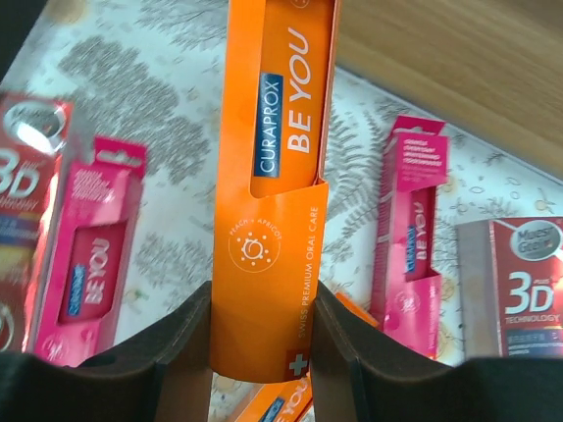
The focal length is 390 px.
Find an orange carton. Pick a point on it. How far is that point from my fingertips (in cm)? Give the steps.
Where the fingertips would meet: pixel (262, 289), depth ≈ 14.9 cm
Orange carton: pixel (271, 193), depth ≈ 12.0 cm
Forward = object depth - fingertip depth = 12.0 - 14.9 = -2.9 cm
Right of the fingertips ≈ 0.3 cm
Down from the fingertips ≈ -3.3 cm
Distance = sqrt(forward^2 + right^2 + down^2) = sqrt((-2.9)^2 + 0.3^2 + (-3.3)^2) = 4.4 cm
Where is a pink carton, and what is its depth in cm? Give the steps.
Pixel: (76, 326)
Edge pixels: (55, 245), (127, 261)
Size in the image = sqrt((127 - 55)^2 + (261 - 245)^2) = 74 px
Actual size ≈ 4.6 cm
Distance = focal length * actual size / size in the image = 390 * 4.6 / 74 = 24.2 cm
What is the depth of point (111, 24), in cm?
28.7
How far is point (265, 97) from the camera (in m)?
0.116
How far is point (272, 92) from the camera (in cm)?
11.7
